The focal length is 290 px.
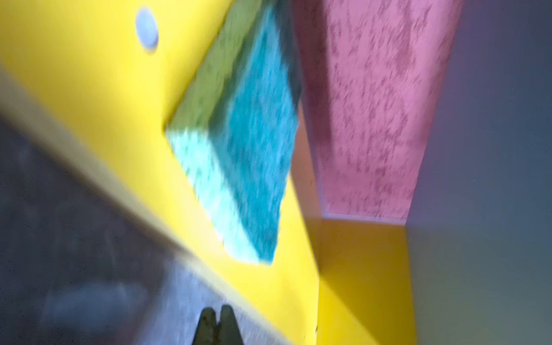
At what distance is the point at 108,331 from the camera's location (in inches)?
3.02

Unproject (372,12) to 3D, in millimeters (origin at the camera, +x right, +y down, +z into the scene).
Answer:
(109, -178, 368)

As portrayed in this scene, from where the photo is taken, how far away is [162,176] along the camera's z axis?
81mm

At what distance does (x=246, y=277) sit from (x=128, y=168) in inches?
4.14

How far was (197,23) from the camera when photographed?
0.317ft

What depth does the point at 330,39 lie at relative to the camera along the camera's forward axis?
1.322 ft

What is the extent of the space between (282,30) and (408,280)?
1.360 ft

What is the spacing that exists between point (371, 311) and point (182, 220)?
1.371 ft

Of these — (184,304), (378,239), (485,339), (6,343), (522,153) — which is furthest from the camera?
(378,239)

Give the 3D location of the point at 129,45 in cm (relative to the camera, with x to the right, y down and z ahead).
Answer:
(-3.6, -2.9, 6.6)

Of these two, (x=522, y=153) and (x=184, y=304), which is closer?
(x=184, y=304)

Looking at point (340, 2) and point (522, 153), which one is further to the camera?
point (340, 2)

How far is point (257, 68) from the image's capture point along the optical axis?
4.06 inches

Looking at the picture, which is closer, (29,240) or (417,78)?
(29,240)

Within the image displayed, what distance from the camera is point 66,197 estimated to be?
0.062 meters

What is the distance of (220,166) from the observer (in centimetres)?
8.7

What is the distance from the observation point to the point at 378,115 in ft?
1.690

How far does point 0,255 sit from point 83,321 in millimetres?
29

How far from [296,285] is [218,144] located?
24.1 centimetres

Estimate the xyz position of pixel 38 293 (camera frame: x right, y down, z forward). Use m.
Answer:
(-0.051, 0.024, 0.056)

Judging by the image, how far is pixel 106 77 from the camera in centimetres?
5.9

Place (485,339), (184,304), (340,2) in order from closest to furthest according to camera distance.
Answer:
(184,304) < (485,339) < (340,2)

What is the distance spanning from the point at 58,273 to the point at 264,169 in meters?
0.077
